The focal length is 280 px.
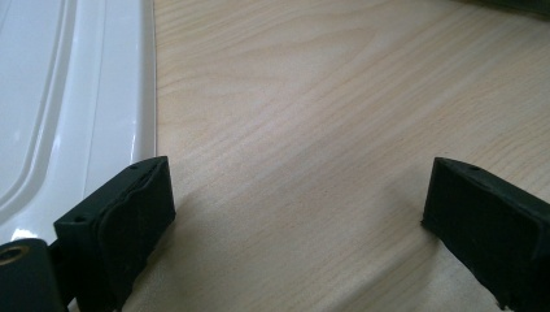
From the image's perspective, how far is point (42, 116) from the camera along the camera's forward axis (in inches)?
4.76

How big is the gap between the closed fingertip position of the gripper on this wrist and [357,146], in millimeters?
27

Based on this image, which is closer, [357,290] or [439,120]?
[357,290]

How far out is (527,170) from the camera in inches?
4.40

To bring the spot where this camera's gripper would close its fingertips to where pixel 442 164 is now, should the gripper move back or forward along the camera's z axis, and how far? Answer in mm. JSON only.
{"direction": "back", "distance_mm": 33}

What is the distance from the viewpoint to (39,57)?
13.4 centimetres

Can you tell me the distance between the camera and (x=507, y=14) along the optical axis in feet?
0.49

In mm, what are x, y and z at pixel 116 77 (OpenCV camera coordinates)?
(-73, -36, 129)

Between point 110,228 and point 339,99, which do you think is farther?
point 339,99

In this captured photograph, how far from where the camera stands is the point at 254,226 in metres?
0.10

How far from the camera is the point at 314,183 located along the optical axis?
0.11 metres

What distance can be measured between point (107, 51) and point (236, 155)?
85mm

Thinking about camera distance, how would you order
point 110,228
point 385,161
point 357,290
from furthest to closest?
1. point 385,161
2. point 357,290
3. point 110,228

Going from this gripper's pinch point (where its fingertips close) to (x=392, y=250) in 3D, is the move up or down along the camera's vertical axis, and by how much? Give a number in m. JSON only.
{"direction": "down", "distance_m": 0.026}

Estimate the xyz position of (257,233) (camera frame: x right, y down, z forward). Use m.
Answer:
(-0.006, 0.028, 0.102)

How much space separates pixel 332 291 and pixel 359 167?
4.7cm

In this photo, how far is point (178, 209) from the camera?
105 mm

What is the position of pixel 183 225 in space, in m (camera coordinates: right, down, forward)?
(-0.033, 0.025, 0.103)

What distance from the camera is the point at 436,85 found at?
13.0cm

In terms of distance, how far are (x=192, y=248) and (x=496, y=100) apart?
0.14 meters

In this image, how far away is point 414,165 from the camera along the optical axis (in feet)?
0.37

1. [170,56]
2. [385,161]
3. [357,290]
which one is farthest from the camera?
[170,56]

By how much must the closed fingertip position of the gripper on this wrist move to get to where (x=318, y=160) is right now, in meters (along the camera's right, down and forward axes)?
(0.008, -0.006, 0.000)

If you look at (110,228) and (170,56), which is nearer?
(110,228)

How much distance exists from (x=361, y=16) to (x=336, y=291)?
0.14 metres

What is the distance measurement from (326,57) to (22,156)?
0.454ft
